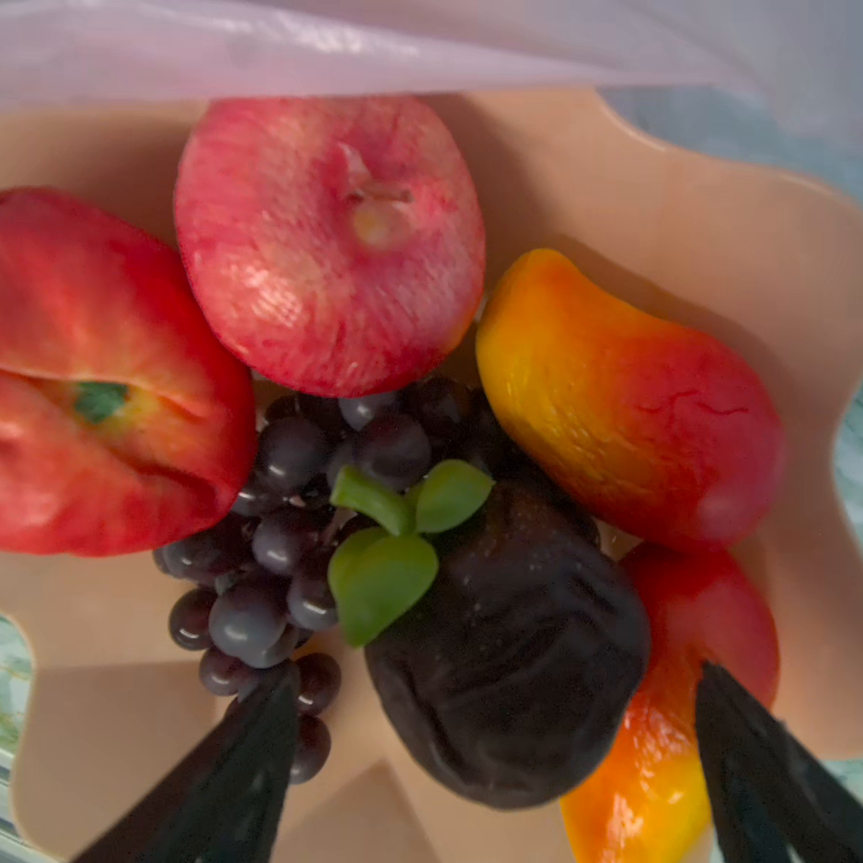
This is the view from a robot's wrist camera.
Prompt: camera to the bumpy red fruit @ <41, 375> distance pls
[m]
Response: approx. 0.081 meters

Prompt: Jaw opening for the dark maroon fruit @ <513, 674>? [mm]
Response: approx. 52 millimeters

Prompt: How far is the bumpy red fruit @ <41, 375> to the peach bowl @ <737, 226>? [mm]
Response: approx. 132 millimeters

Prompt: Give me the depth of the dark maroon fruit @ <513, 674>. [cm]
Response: approx. 8.6 centimeters

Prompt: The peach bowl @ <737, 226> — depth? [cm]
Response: approx. 10.0 centimeters

